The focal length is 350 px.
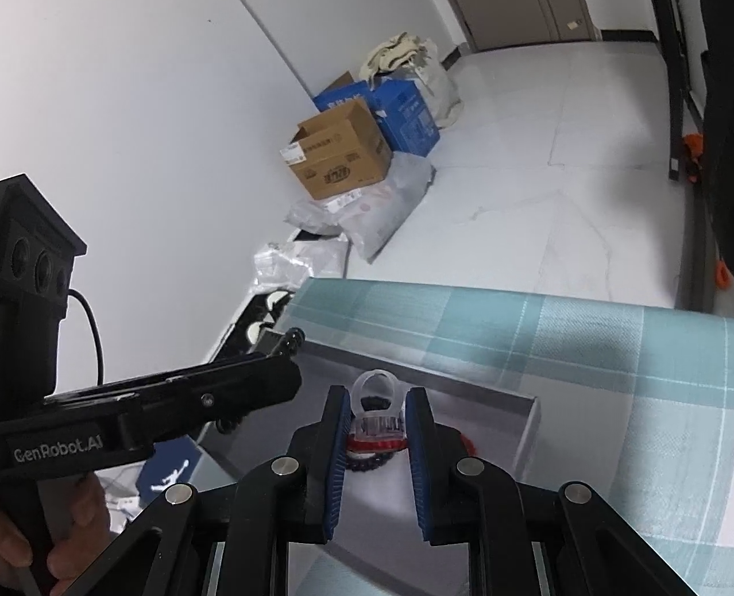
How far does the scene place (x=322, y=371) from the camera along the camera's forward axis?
0.24m

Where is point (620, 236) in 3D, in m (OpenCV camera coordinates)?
(0.576, -0.143, 0.648)

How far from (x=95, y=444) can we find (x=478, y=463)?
0.10 m

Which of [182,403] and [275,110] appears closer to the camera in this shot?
[182,403]

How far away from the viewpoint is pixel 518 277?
737 mm

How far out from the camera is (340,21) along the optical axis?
1144mm

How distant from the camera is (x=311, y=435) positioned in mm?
95

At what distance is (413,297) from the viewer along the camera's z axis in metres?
0.27

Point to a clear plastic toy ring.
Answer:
(378,401)

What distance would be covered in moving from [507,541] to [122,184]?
39.22 inches

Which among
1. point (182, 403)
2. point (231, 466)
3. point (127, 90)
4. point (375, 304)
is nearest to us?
point (182, 403)

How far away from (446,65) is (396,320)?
2154mm

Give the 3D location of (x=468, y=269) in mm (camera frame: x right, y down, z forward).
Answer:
(243, -70, 822)

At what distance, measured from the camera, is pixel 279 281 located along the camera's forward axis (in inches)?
40.64

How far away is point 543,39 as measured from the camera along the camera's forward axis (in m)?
1.53

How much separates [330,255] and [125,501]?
3.118 ft

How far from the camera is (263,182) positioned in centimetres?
104.2

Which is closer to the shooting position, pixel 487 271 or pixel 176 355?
pixel 487 271
